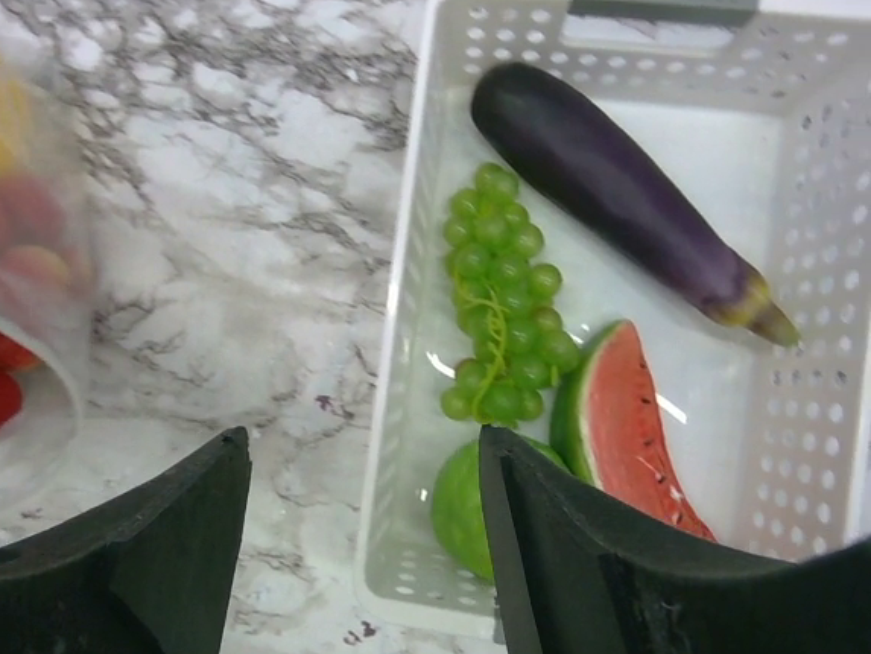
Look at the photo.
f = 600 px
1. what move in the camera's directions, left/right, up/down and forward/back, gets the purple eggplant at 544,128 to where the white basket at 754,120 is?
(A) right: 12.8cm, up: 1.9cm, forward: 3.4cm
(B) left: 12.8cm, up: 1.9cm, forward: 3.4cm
A
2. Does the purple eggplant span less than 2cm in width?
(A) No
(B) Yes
A
